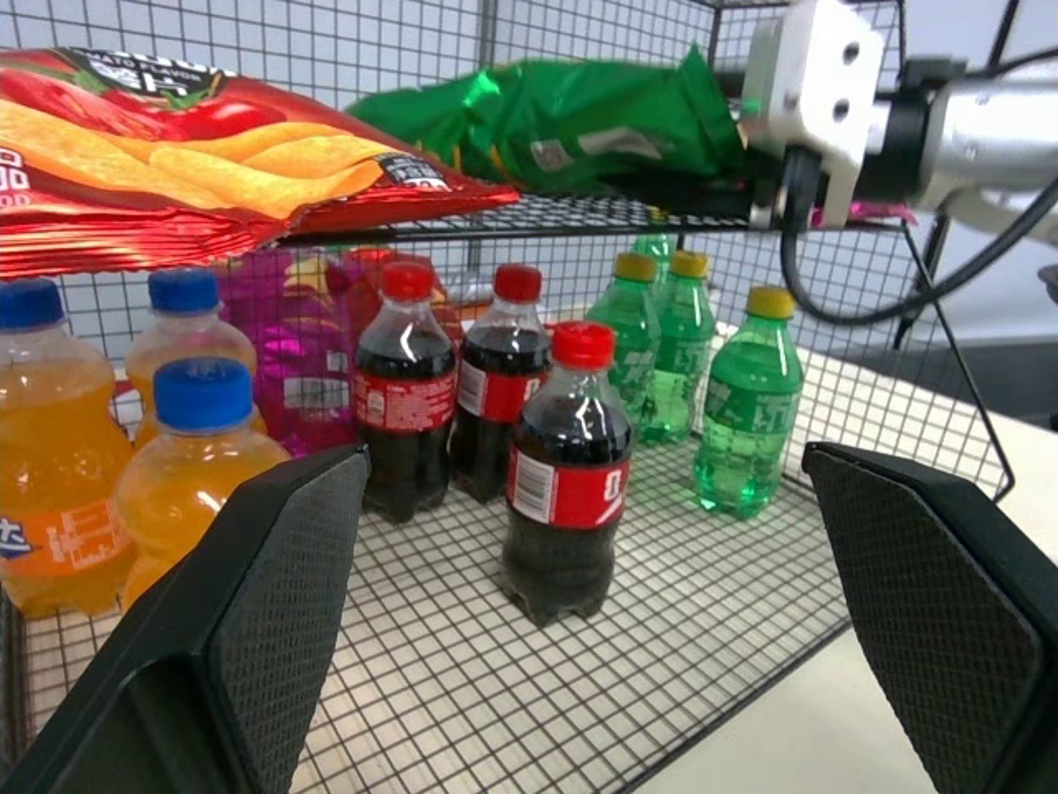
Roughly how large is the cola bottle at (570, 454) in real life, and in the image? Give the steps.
True span ≈ 15.6 cm
Endpoints: (552, 620), (585, 323)
Span in the image = √((585 - 552)² + (620 - 323)²) = 299 px
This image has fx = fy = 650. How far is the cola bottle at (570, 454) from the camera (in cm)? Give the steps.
Depth = focal length × true span / span in the image = 650 × 15.6 / 299 = 33.9 cm
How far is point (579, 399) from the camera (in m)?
0.316
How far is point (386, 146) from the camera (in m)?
0.199
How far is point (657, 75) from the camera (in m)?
0.256
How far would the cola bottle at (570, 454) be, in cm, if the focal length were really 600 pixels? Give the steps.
Depth = focal length × true span / span in the image = 600 × 15.6 / 299 = 31.3 cm
